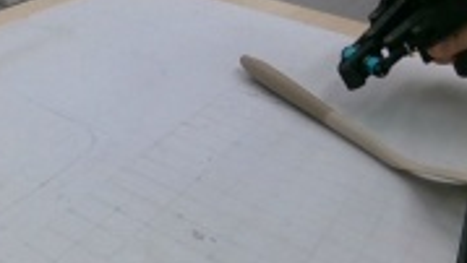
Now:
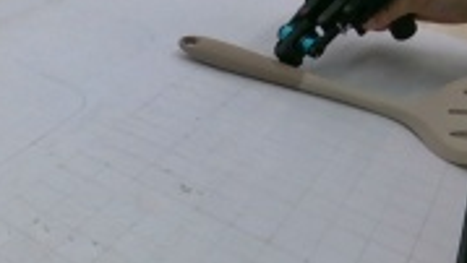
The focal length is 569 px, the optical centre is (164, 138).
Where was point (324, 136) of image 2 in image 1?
[340, 178]
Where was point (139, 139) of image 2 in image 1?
[150, 181]
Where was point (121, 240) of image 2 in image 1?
out of view
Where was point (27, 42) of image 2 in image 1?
[36, 77]
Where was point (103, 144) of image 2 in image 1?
[113, 186]
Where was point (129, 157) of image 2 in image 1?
[140, 200]
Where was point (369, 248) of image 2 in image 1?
out of view
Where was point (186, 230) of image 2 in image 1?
out of view
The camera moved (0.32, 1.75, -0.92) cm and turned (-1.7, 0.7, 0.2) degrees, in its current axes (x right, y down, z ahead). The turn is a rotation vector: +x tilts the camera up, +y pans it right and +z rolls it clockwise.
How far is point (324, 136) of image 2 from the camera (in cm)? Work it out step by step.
In image 1: (340, 178)
Lens distortion: small
Corrected for the turn = (340, 178) rotated by (1.7, -0.7, -0.2) degrees = (332, 160)
Disparity in y = 160 - 136 = 24 px
Pixels from centre = 160 - 138 = 22 px
Depth = (focal length × move down - pixels from centre × move ahead) / disparity = (569 × 1.75 - 22 × (-0.92)) / 24 = (995.75 - (-20.24)) / 24 = 1015.99 / 24 = 42.3 cm
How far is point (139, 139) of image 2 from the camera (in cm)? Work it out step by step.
In image 1: (150, 181)
Lens distortion: small
Corrected for the turn = (150, 181) rotated by (1.7, -0.7, -0.2) degrees = (143, 164)
Disparity in y = 164 - 139 = 25 px
Pixels from centre = 164 - 138 = 26 px
Depth = (focal length × move down - pixels from centre × move ahead) / disparity = (569 × 1.75 - 26 × (-0.92)) / 25 = (995.75 - (-23.92)) / 25 = 1019.67 / 25 = 40.8 cm
